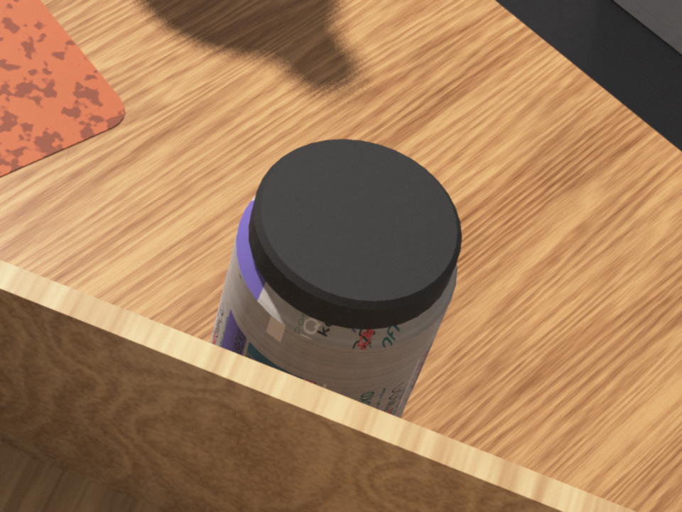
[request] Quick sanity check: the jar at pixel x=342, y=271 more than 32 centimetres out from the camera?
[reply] Yes.
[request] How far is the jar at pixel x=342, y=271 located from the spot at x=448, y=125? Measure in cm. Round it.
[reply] 25 centimetres.
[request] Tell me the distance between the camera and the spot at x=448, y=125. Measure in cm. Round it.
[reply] 79 centimetres.
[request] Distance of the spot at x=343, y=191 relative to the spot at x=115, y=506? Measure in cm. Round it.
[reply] 13 centimetres.
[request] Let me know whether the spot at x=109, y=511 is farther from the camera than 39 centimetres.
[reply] Yes.
